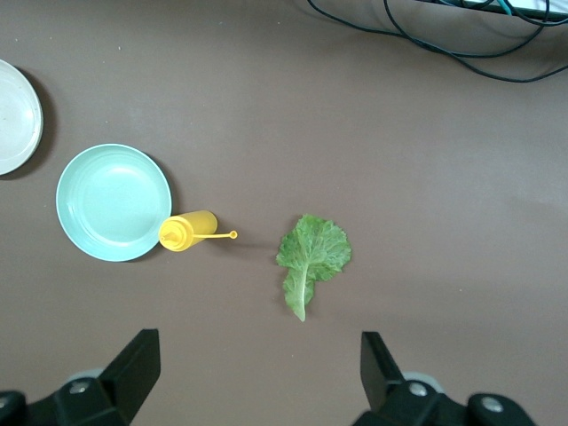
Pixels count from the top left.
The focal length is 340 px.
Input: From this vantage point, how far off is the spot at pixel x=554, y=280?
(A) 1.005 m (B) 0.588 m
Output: B
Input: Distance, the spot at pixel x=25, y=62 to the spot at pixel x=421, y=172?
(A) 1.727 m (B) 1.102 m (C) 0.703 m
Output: C
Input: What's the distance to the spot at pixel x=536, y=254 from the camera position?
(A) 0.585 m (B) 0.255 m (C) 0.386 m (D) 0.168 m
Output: A
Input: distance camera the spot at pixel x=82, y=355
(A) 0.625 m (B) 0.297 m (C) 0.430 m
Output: A
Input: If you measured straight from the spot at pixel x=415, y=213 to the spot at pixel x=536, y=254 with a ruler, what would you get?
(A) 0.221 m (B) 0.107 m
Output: A
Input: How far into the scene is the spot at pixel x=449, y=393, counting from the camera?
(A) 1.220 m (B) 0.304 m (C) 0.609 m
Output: C
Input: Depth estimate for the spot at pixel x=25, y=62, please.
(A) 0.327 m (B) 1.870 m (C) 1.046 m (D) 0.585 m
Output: D
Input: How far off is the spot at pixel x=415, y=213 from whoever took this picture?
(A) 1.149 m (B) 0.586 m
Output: B
